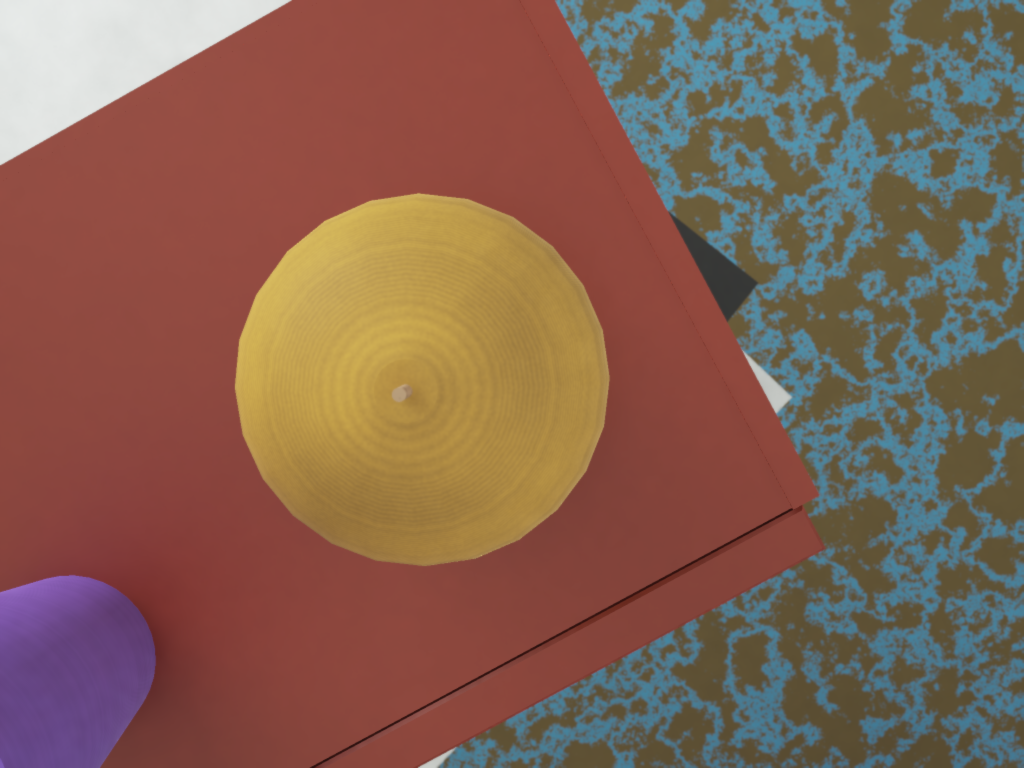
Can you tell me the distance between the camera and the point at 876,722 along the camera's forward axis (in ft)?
5.322

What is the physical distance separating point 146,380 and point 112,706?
0.084 meters

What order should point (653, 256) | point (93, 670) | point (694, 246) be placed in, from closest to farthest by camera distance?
point (93, 670) < point (653, 256) < point (694, 246)

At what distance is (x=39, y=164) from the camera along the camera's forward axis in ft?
0.808

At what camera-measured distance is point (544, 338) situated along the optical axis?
0.590 ft

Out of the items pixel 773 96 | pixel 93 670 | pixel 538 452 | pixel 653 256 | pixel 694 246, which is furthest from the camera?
pixel 773 96

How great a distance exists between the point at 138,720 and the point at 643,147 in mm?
1443

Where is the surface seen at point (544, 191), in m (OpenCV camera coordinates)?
(0.009, -0.052, 0.246)

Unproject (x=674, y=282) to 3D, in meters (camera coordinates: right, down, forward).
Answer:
(0.044, -0.028, 0.247)

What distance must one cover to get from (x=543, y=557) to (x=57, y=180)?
16.7 cm

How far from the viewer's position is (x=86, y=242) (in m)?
0.247

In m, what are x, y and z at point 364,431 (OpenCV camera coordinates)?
(-0.028, 0.009, 0.173)

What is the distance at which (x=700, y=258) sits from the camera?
33.28 inches

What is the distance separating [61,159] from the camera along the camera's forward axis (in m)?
0.246

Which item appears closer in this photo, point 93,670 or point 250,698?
point 93,670

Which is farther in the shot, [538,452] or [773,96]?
[773,96]

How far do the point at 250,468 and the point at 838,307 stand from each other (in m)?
1.484

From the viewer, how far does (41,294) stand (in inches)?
9.77

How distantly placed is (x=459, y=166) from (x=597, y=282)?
0.049 metres

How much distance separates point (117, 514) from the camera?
0.251m

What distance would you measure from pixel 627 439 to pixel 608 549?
0.102 ft

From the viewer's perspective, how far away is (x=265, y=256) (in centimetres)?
24.7

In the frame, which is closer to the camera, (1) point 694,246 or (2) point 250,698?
(2) point 250,698
